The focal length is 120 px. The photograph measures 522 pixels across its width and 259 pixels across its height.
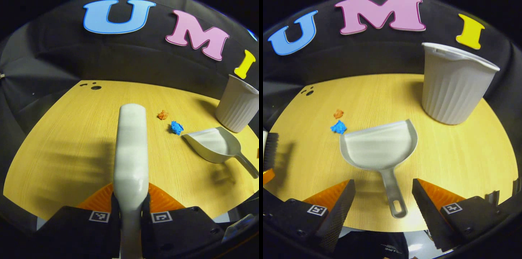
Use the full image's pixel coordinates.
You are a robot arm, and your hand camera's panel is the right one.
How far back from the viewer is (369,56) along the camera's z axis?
458 mm

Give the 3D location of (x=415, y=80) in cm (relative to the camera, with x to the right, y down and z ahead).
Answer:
(12.7, -29.0, 55.3)

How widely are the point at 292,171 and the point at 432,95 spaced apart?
51.7 cm

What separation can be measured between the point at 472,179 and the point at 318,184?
425 mm

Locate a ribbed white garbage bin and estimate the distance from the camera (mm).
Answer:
[453, 89], 240 mm

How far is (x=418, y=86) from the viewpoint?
51.6 centimetres

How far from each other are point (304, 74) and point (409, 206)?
840mm

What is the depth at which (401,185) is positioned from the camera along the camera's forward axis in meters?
0.240

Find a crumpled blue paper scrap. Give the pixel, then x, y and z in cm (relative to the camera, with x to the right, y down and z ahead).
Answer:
(338, 127), at (-16.7, -0.8, 33.1)

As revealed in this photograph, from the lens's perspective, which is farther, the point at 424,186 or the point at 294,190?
the point at 294,190

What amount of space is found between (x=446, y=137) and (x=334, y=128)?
350 millimetres

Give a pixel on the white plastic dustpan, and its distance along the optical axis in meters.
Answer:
(380, 147), 0.308 meters

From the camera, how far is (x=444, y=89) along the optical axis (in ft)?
0.839

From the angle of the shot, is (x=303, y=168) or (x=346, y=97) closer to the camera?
(x=303, y=168)

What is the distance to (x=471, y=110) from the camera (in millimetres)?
290

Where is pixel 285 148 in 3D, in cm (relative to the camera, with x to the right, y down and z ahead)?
(-41.5, 8.3, 29.4)

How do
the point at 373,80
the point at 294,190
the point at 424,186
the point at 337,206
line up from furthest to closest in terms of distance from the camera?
the point at 373,80 → the point at 294,190 → the point at 424,186 → the point at 337,206

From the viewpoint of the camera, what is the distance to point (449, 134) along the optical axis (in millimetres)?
334

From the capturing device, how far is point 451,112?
0.302 metres

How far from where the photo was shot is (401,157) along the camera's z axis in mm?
285
